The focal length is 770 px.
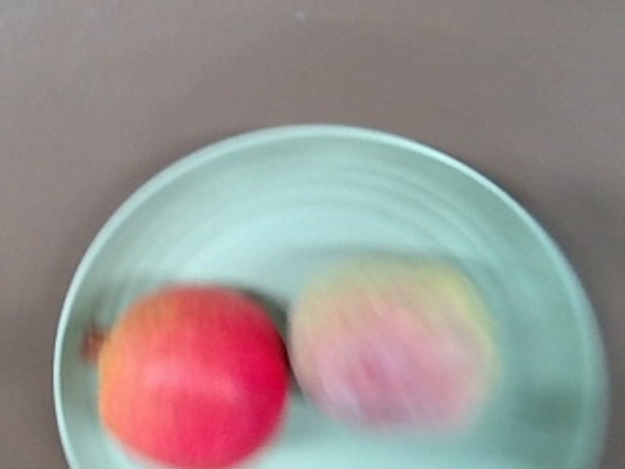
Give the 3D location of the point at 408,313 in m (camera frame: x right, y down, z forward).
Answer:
(0.033, 0.028, 0.277)

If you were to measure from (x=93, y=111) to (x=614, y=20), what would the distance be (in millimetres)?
214

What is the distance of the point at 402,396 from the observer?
0.281m

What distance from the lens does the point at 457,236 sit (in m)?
0.326

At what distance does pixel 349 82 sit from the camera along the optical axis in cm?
32.4

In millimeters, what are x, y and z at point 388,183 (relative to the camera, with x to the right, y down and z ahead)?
(30, -21, 320)

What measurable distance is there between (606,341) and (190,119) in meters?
0.201

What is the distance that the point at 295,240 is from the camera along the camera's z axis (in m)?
0.330

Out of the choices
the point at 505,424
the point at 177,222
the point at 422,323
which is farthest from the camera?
the point at 505,424

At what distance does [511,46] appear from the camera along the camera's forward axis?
1.057 feet

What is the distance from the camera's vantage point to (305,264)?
0.332m

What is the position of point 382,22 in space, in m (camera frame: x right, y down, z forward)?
(0.028, -0.086, 0.320)

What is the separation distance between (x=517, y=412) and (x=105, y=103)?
22.2cm

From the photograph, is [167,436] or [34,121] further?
[34,121]

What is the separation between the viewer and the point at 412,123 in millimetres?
328

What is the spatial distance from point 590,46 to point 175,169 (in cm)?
17.2

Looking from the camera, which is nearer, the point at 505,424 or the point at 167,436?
the point at 167,436

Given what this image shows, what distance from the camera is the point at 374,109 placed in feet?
1.071

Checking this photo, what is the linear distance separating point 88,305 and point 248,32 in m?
0.133

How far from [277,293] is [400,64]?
10.8 cm

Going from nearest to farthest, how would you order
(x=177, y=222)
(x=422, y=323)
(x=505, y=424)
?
(x=422, y=323) → (x=177, y=222) → (x=505, y=424)

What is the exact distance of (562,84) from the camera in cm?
32.5

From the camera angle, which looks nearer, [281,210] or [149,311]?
[149,311]
